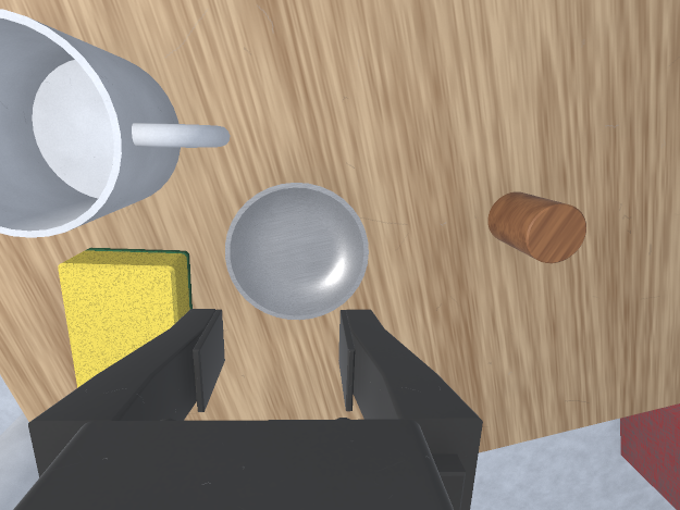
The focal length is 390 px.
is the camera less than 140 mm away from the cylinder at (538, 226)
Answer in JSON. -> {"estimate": false}
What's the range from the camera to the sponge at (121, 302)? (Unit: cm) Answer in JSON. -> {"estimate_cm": 22.5}
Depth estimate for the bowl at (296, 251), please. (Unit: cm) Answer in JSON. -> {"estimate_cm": 25.9}
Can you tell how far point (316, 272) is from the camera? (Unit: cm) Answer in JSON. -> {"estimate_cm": 26.5}
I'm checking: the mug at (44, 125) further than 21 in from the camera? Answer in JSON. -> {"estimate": false}
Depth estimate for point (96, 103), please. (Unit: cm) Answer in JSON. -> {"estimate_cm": 22.1}
